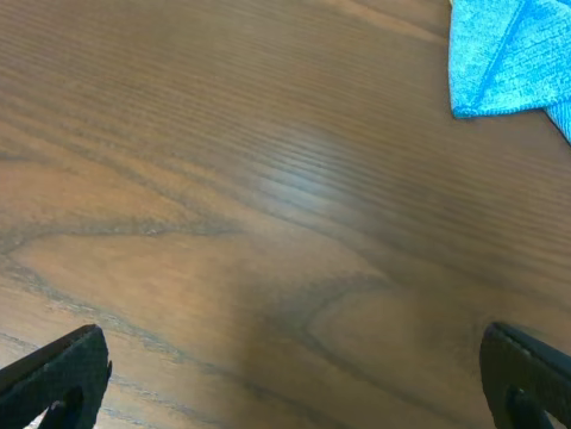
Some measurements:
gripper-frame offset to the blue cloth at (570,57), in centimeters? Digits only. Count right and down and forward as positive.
18, -6, 19
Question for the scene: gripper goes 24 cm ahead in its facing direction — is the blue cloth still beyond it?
No
